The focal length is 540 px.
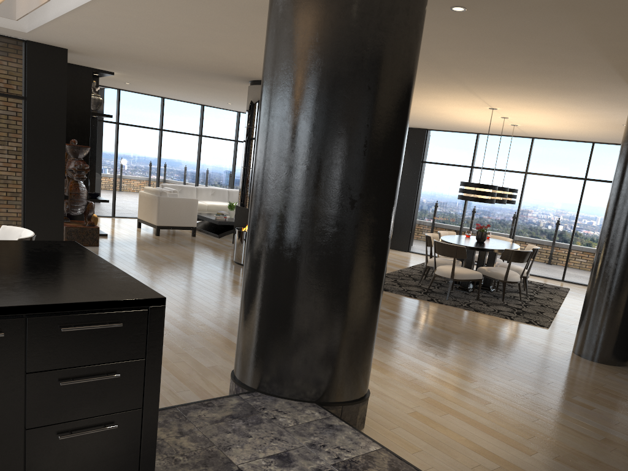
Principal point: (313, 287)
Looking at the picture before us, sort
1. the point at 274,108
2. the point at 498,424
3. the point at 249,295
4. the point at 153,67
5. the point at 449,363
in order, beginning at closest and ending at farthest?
the point at 274,108 < the point at 249,295 < the point at 498,424 < the point at 449,363 < the point at 153,67

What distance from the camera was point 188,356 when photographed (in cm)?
438

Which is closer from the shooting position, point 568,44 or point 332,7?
point 332,7

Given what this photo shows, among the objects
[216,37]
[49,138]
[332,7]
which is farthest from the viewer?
[49,138]

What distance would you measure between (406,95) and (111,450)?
2.34m

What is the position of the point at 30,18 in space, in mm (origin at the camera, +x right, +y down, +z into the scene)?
(-3230, -3066, 6179)

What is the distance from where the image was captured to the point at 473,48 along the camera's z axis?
14.9 ft

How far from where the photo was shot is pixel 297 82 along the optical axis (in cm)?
294

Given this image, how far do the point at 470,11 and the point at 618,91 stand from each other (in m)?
2.83

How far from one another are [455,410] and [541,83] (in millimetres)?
3644

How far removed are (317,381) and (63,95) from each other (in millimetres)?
6110

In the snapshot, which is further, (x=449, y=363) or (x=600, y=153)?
(x=600, y=153)

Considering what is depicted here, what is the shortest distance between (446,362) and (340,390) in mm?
2039

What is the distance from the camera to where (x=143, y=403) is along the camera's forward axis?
2.06 m

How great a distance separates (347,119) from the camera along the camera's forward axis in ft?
9.62

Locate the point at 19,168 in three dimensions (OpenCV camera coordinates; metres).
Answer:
(-3.94, -1.59, 7.24)

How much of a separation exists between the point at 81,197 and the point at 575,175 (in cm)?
897

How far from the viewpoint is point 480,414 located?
3.97 meters

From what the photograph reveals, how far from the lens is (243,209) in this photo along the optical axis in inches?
397

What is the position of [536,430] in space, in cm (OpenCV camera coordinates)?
(157, 101, 382)

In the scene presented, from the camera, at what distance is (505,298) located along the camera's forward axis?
27.2 feet

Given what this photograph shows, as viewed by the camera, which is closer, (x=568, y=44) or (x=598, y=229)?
(x=568, y=44)

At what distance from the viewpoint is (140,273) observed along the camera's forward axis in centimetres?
706
